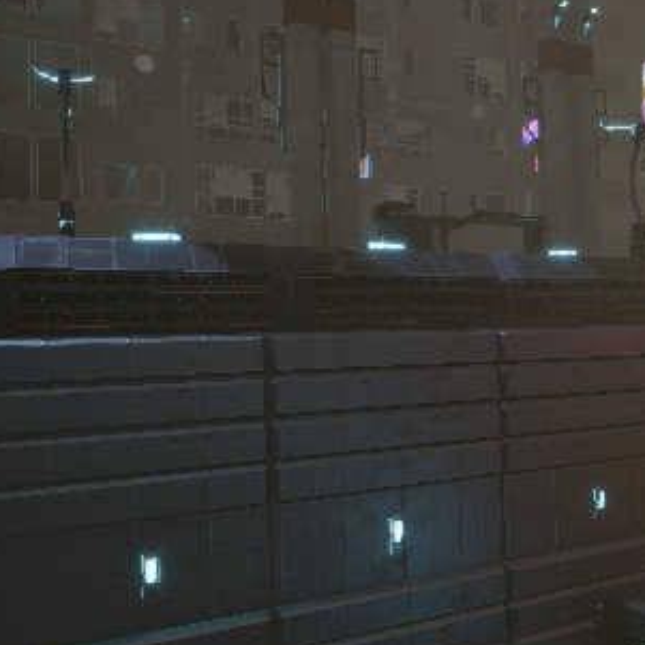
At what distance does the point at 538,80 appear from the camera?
23.4 m

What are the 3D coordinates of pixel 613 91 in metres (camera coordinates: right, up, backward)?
(16.14, 12.72, -36.21)

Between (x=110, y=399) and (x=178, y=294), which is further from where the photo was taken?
(x=178, y=294)

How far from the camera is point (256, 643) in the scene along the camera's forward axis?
14673 mm

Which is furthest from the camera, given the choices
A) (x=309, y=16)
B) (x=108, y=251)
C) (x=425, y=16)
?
(x=425, y=16)

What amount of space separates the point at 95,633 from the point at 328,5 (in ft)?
57.6

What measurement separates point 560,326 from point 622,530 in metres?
6.01

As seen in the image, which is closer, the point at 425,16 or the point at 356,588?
the point at 356,588

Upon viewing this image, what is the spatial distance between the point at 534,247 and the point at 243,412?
1272 cm

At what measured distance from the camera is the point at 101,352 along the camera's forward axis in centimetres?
1402

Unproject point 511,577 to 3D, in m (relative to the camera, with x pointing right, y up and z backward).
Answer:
(4.85, -6.47, -16.84)

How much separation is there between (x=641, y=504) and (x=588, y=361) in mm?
4511

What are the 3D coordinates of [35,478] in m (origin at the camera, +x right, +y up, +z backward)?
(-5.27, -2.94, -13.54)

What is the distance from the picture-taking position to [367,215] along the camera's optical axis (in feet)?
92.7

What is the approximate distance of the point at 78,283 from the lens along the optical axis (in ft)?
47.7

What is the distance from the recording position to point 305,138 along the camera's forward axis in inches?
796

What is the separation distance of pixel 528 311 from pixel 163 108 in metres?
15.5

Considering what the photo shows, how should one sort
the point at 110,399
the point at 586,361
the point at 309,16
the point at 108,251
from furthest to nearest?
the point at 309,16 > the point at 586,361 > the point at 108,251 > the point at 110,399

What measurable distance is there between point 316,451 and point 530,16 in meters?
23.7

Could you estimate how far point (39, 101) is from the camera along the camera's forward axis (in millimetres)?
23279

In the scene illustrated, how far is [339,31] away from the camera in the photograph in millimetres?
20730

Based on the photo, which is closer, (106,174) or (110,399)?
(110,399)

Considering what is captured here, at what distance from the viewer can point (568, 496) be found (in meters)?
17.7
